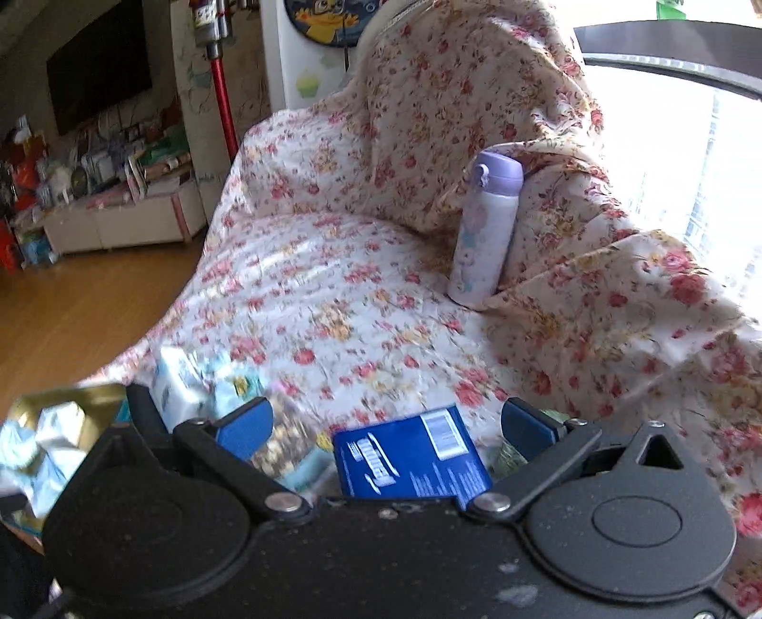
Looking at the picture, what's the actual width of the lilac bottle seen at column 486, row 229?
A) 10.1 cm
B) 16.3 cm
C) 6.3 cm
C
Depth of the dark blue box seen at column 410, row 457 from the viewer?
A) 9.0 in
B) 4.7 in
A
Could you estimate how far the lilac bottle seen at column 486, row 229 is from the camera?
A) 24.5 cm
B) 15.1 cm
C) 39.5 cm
C
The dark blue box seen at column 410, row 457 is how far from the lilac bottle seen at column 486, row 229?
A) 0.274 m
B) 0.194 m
A
